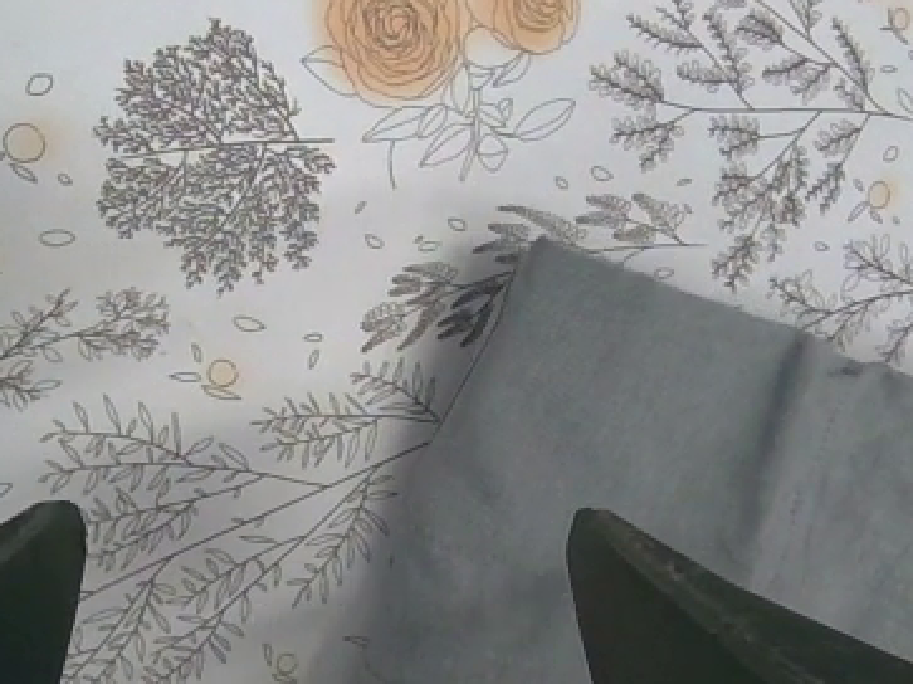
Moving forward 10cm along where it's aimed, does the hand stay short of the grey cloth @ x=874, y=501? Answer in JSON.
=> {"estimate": false}
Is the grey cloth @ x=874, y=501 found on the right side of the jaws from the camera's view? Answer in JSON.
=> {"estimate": true}
